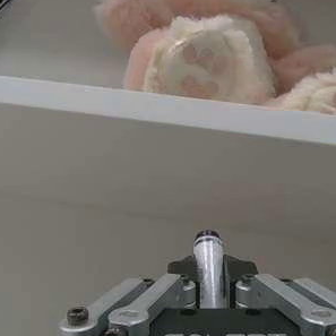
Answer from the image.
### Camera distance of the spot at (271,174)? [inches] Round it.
Around 11 in

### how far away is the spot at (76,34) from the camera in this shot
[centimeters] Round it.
Around 56 cm

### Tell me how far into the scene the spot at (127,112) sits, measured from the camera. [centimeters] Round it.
Around 25 cm

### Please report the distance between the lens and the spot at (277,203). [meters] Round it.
Around 0.34 m

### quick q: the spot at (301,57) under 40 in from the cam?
Yes

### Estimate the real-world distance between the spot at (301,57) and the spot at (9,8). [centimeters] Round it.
Around 39 cm

